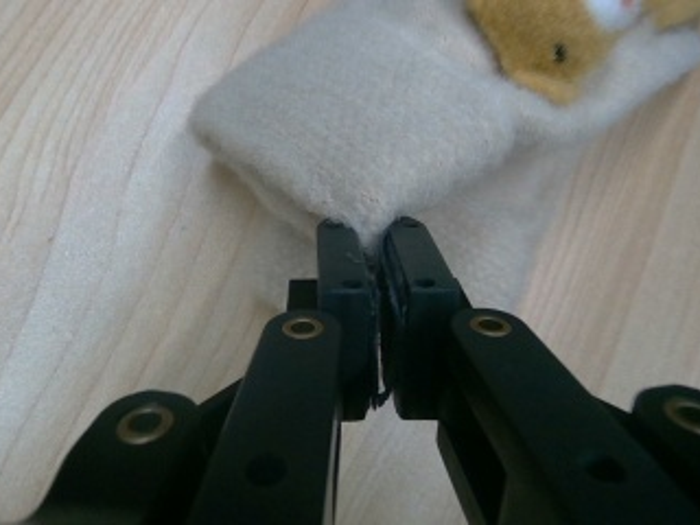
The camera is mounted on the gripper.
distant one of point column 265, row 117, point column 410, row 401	Point column 265, row 117
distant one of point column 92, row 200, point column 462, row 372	Point column 92, row 200
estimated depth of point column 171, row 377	0.130 m
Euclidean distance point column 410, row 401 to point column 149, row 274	0.087 m
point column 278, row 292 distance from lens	0.140 m
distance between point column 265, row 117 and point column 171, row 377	0.077 m
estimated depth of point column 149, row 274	0.136 m
